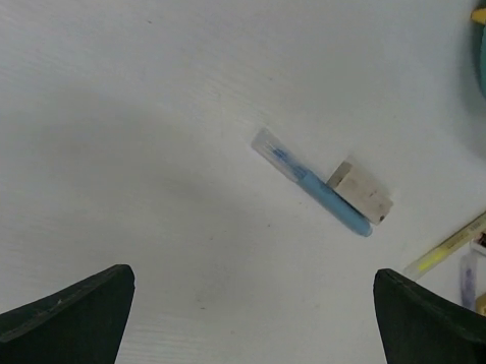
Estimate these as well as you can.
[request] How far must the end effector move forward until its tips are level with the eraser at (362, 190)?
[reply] 4.3 inches
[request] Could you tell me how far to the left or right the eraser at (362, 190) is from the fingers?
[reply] 2.8 inches right
